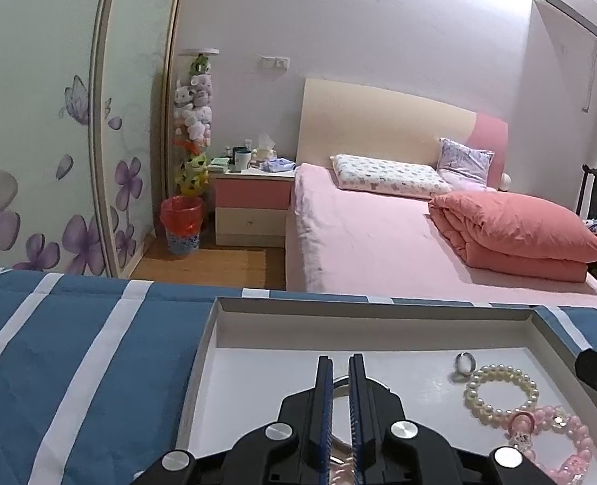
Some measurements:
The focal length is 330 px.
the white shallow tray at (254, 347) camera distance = 0.26m
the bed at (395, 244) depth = 1.20m
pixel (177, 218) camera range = 1.77m
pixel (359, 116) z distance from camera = 1.96m
